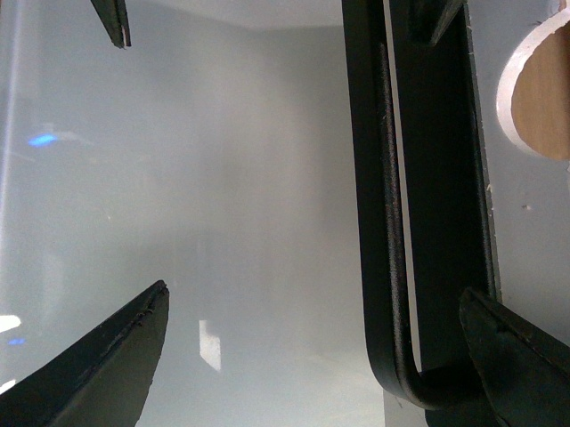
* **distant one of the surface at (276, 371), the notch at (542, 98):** The surface at (276, 371).
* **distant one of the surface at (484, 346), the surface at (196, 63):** The surface at (196, 63).
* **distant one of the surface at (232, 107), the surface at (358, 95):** The surface at (232, 107).
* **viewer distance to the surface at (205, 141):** 253 millimeters.
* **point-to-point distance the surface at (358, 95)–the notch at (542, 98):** 177 millimeters.
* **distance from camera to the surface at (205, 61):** 260 millimeters.
